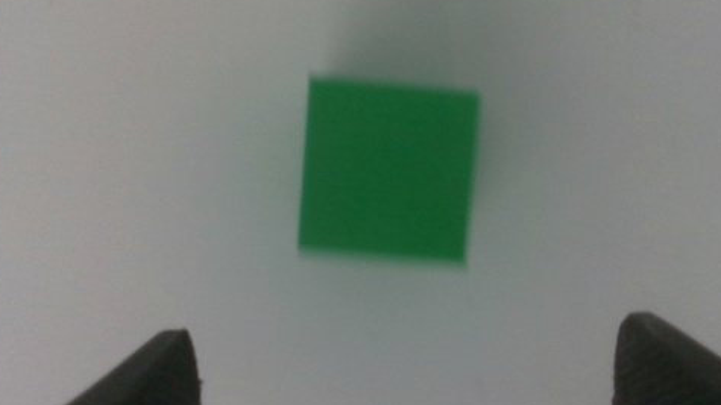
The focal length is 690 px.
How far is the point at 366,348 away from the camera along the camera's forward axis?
25.6 cm

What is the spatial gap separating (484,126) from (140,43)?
5.03 inches

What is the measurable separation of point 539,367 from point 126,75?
0.608 feet

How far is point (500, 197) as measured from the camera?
0.251 m

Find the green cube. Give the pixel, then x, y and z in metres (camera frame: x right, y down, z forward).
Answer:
(390, 170), at (0.009, -0.009, 0.192)

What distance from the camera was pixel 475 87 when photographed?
24.9 centimetres

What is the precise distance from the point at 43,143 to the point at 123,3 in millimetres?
58

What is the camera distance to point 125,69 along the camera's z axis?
0.252m

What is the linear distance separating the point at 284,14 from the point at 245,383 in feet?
0.446

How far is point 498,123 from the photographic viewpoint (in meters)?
0.249

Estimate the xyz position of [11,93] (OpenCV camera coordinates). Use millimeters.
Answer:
(-125, -39, 253)

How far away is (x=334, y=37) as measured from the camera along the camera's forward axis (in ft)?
0.817

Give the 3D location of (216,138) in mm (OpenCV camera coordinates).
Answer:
(-52, -23, 253)

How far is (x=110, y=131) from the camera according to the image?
9.97 inches

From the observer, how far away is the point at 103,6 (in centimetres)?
25.1
